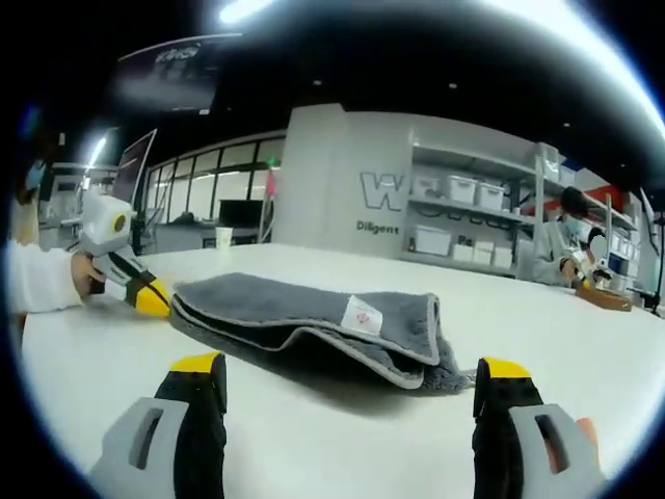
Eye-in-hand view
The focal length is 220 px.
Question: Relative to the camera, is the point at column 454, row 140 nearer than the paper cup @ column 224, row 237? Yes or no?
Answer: no

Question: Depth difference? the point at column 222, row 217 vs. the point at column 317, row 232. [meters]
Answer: 0.75m

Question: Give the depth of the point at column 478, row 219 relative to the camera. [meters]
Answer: 2.42m

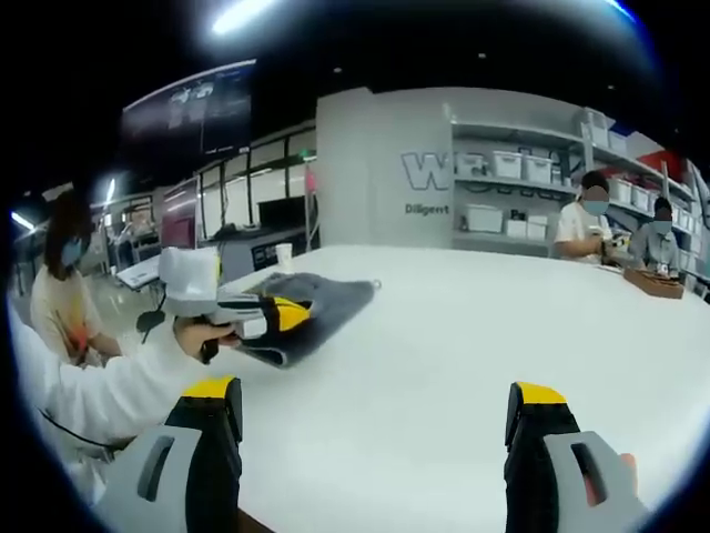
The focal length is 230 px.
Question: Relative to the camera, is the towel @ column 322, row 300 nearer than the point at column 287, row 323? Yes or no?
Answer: no

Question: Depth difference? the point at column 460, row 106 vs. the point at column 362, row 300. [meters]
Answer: 1.63m

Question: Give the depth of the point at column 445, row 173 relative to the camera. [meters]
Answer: 2.53m

